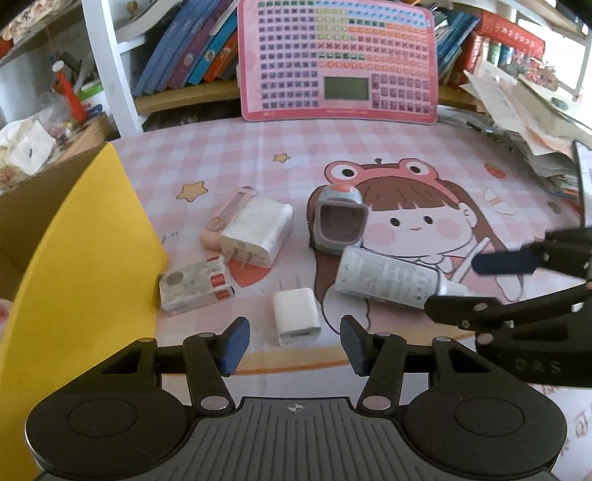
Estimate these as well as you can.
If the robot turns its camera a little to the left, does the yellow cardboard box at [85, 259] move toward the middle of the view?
yes

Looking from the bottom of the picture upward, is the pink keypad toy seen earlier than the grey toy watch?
no

